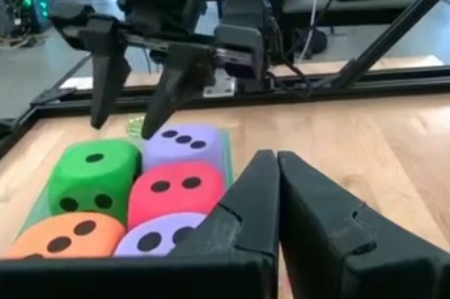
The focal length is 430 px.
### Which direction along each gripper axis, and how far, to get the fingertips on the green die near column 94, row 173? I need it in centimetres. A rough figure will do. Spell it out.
Left by fourteen centimetres / down by fifteen centimetres / forward by twenty-five centimetres

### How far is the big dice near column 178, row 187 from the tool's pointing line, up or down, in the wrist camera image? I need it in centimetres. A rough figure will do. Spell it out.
Down by fifteen centimetres

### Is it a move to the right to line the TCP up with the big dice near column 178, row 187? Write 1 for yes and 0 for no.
0

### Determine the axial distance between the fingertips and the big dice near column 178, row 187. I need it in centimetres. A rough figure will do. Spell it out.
Twenty-two centimetres

